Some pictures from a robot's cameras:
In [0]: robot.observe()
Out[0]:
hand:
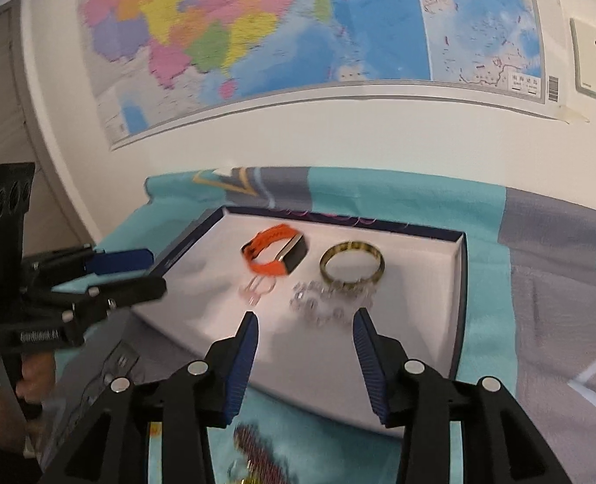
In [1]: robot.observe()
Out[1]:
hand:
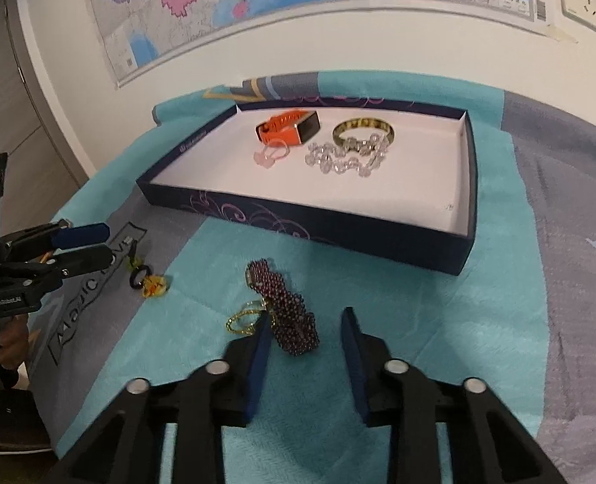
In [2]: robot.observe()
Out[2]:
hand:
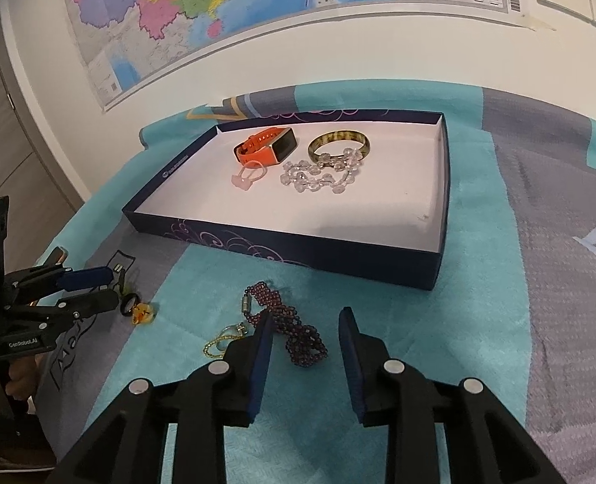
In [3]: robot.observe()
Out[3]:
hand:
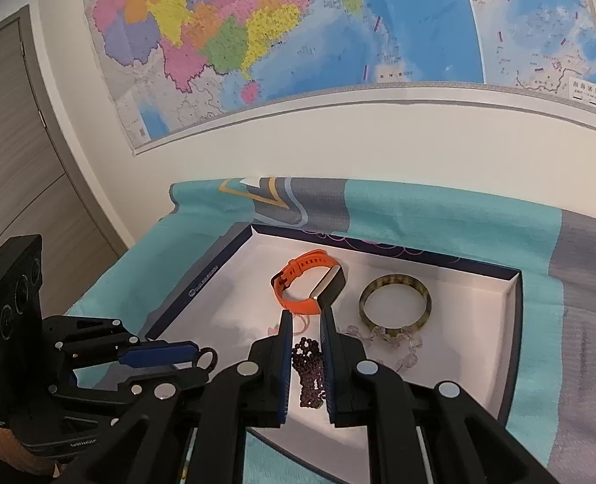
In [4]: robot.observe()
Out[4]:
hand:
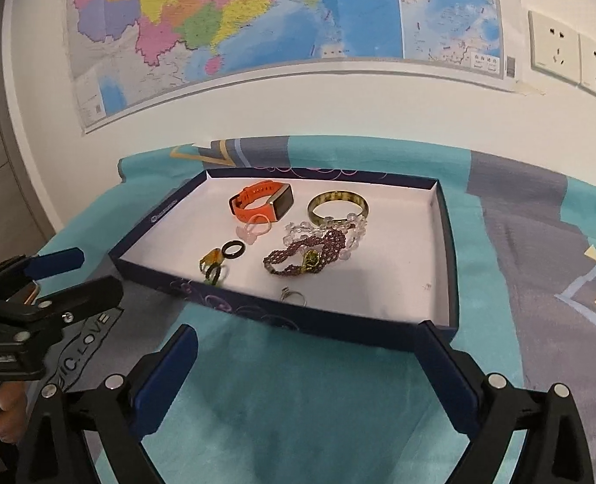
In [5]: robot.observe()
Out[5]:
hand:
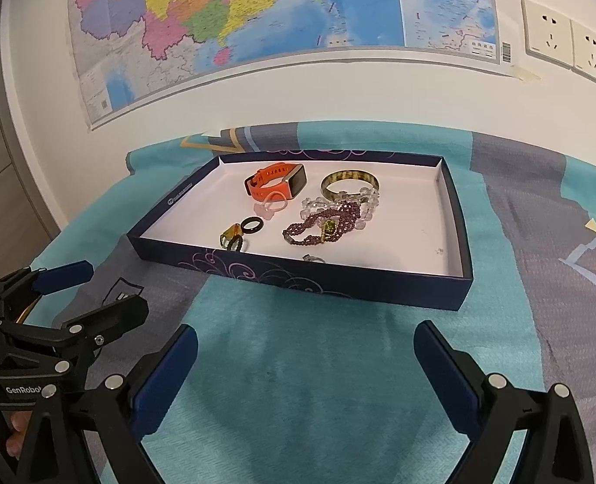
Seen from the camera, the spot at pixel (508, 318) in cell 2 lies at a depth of 4.2 in.
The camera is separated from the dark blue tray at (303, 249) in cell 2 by 6.0 in.
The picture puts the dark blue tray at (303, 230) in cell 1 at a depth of 6.5 in.
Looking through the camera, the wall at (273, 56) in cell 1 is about 13.6 in away.
